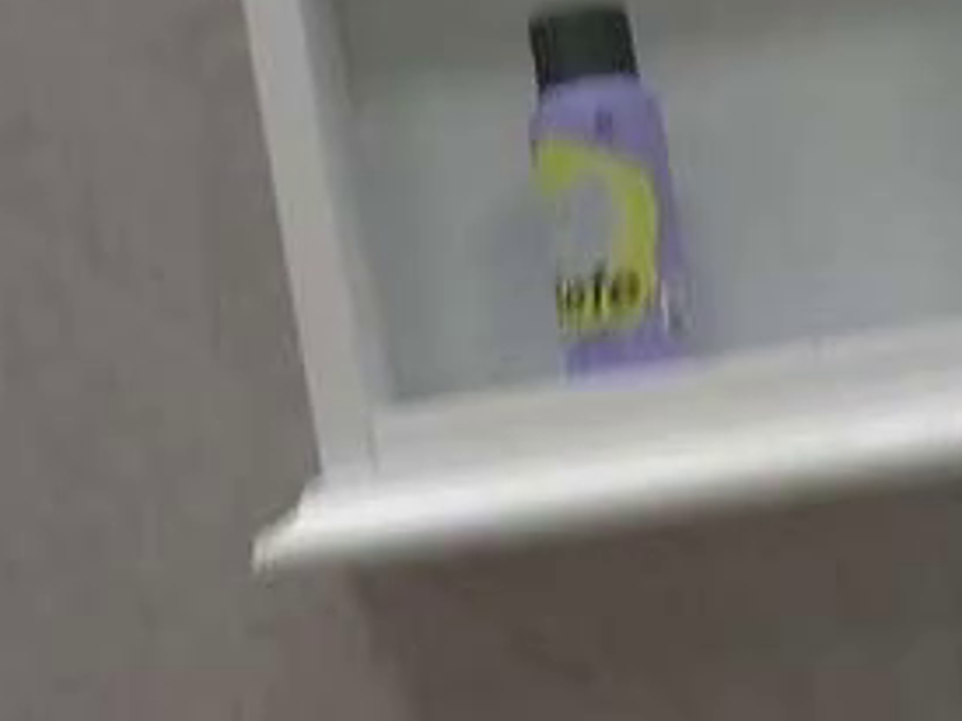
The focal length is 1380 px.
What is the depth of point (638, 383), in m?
0.432
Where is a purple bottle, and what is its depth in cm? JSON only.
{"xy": [599, 131], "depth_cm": 44.1}
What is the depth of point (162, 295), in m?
0.529
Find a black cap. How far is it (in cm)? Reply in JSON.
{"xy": [578, 43], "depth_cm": 44.5}
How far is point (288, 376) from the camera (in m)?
0.533
